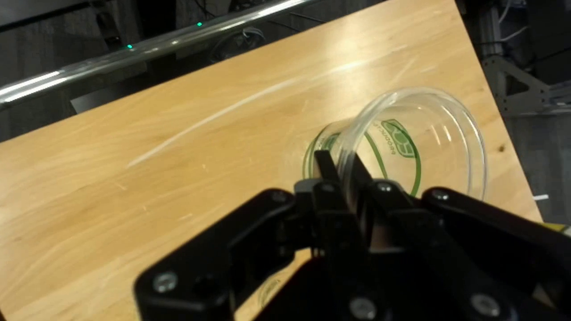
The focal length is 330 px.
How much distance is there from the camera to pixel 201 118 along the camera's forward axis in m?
0.395

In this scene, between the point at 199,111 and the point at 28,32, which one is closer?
the point at 199,111

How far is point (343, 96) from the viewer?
45.7 cm

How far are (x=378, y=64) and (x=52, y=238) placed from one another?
459 millimetres

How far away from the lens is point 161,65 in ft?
3.489

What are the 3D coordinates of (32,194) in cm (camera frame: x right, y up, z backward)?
(-26.2, -3.4, -33.8)

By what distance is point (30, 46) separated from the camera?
3.614 ft

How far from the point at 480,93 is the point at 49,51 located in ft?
4.246

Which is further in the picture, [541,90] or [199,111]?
[541,90]

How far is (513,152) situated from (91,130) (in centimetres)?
63.0

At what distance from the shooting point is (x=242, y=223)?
10.3cm

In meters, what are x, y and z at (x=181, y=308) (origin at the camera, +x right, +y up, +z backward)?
(-0.024, -0.033, -0.073)

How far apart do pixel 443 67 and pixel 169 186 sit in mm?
444

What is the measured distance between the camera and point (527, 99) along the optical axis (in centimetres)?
143.8

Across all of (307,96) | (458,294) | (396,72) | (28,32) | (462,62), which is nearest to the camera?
(458,294)

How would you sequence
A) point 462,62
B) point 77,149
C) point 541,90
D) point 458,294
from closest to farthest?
point 458,294
point 77,149
point 462,62
point 541,90

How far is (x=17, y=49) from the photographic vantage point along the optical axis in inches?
42.90

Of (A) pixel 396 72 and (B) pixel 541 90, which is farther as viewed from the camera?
(B) pixel 541 90

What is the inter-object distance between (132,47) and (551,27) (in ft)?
5.121

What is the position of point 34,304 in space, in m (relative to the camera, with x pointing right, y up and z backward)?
(-0.256, -0.144, -0.332)

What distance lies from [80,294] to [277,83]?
1.077 ft

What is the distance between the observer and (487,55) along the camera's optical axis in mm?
1513

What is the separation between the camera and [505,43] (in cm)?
148.7
